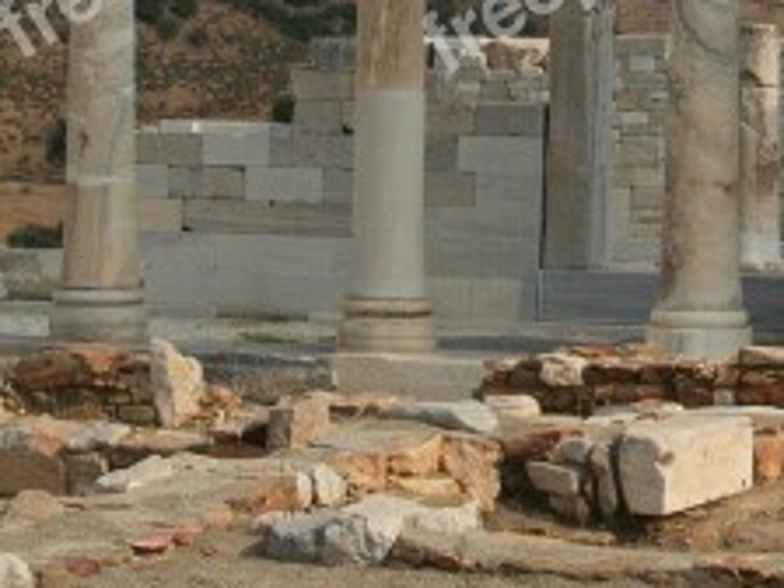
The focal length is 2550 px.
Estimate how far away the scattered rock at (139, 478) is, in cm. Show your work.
Edge pixels: (96, 492), (173, 460)
True size ≈ 40.8 cm
Apparent size = √((173 − 96)² + (492 − 460)²) = 83 px
Distance = focal length × true size / apparent size = 2550 × 40.8 / 83 = 1253.5 cm
